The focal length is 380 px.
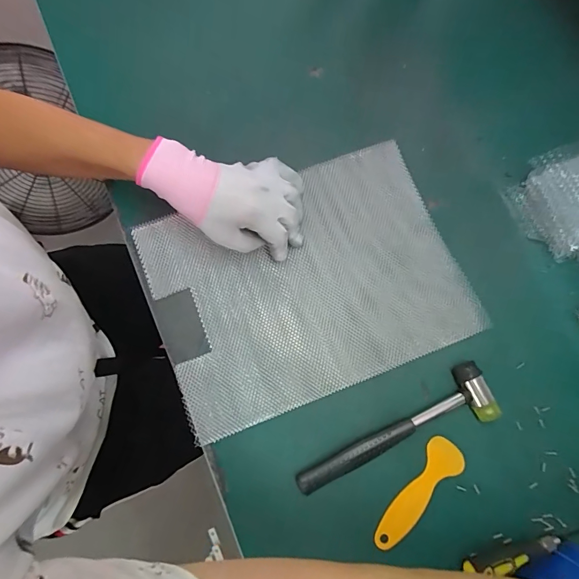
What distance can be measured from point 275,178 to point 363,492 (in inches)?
12.93

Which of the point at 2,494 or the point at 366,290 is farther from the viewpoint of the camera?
the point at 366,290

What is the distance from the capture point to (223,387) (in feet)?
1.313

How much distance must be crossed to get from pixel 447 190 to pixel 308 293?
215 mm

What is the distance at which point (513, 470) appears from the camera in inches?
15.58

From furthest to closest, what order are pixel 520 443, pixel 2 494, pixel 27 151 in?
pixel 520 443 > pixel 27 151 > pixel 2 494

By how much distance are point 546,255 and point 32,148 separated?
0.552 meters

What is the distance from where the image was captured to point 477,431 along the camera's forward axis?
0.400m

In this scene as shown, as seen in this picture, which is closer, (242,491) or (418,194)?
(242,491)

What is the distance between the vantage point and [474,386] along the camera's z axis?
390mm

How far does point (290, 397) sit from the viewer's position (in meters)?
0.399

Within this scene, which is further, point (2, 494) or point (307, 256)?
point (307, 256)

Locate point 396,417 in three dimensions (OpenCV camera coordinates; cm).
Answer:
(11.2, 13.5, 39.5)

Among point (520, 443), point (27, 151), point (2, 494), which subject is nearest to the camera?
point (2, 494)

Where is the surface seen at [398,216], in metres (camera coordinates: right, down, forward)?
(0.126, -0.085, 0.439)

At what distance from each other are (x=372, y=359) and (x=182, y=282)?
0.226m

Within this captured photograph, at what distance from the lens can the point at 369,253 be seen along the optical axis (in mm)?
428

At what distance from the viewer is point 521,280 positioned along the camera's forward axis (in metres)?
0.439

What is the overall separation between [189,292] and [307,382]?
0.163 meters

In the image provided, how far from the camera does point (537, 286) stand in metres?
0.437

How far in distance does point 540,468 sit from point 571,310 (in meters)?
0.176

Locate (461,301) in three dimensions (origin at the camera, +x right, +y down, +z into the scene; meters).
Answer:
(0.186, 0.013, 0.409)

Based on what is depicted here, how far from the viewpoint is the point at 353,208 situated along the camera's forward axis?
0.438m
